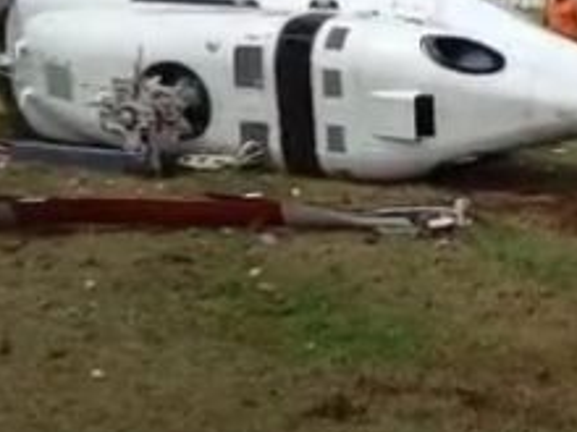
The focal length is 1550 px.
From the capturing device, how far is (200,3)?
12.0 meters

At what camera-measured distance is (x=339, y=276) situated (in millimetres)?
8361

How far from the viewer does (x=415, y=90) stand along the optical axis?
10.8 meters

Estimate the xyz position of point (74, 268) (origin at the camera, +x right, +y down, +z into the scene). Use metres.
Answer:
(-1.19, 0.29, 8.57)

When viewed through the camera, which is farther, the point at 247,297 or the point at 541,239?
the point at 541,239

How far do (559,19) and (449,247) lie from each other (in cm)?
743

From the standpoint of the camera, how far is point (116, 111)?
1195 centimetres

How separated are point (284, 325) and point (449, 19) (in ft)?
14.1

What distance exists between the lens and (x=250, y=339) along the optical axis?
7221 millimetres

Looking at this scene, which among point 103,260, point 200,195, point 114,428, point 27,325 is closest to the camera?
point 114,428

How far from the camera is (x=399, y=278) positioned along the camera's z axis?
8.32 metres

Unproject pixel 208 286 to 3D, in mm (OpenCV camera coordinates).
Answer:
(-421, 371, 8151)

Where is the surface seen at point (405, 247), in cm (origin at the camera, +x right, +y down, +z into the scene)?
(67, 18, 907)

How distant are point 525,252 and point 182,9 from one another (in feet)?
13.5

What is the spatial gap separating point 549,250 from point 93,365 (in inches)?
134

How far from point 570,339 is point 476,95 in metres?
3.72

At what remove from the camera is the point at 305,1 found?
11.7m

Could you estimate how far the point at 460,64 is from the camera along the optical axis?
10.8 meters

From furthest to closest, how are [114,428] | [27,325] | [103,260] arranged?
[103,260], [27,325], [114,428]

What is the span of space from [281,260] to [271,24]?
3189mm

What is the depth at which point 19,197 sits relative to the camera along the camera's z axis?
35.6 ft

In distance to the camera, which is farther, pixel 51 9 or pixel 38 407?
pixel 51 9

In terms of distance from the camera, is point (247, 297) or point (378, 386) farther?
point (247, 297)
